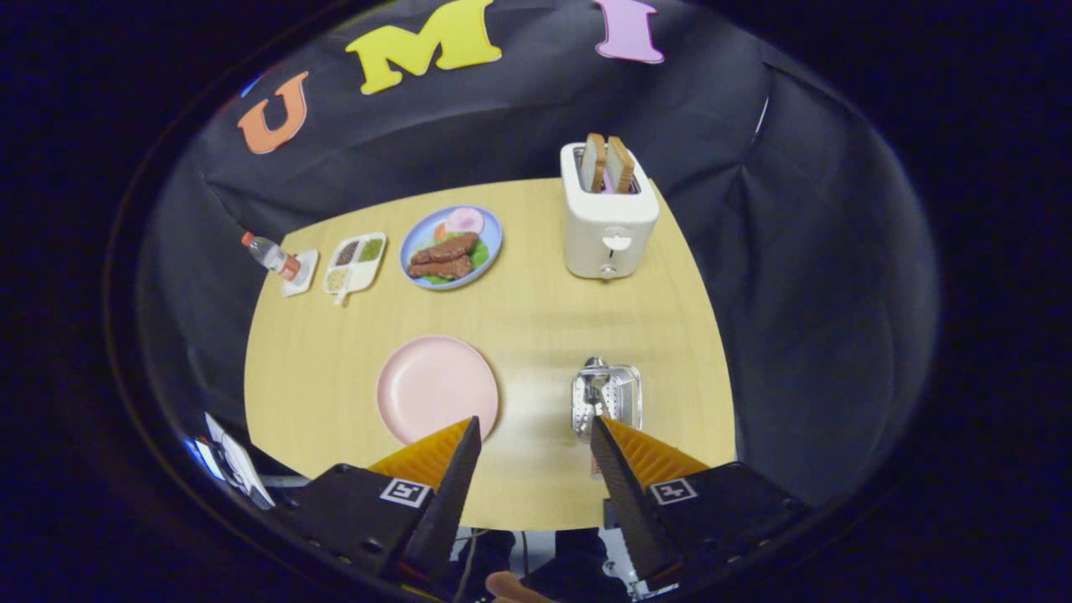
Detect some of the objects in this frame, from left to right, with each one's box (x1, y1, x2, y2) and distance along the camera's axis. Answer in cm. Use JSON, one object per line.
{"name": "white divided sauce dish", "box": [323, 232, 387, 303], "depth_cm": 46.8}
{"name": "pink plate", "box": [376, 335, 498, 445], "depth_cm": 37.7}
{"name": "blue plate", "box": [399, 205, 502, 291], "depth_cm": 49.3}
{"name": "brown meat", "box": [407, 255, 473, 280], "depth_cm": 43.4}
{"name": "brown meat", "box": [410, 233, 477, 265], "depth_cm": 44.7}
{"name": "white toaster", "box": [560, 142, 659, 280], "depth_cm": 33.1}
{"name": "metal grater", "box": [572, 358, 642, 443], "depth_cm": 35.7}
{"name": "bread slice", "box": [580, 133, 606, 193], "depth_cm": 32.6}
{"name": "bread slice", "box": [606, 136, 634, 193], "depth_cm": 32.5}

